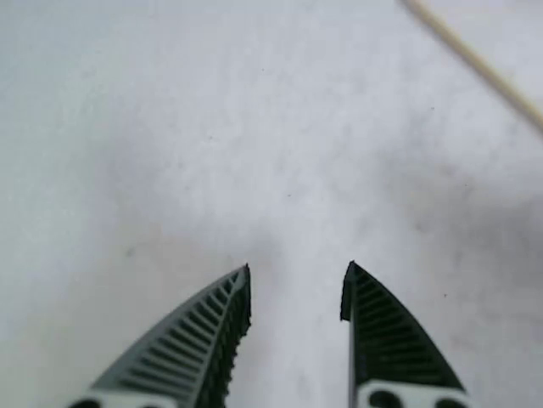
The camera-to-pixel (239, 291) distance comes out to twelve centimetres.
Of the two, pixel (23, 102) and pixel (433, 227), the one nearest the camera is pixel (433, 227).
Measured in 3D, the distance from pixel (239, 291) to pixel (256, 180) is eight centimetres.
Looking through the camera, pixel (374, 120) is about nineteen centimetres away.
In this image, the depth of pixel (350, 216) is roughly eighteen centimetres.
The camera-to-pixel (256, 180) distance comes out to nineteen centimetres.
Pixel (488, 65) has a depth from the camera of nineteen centimetres.
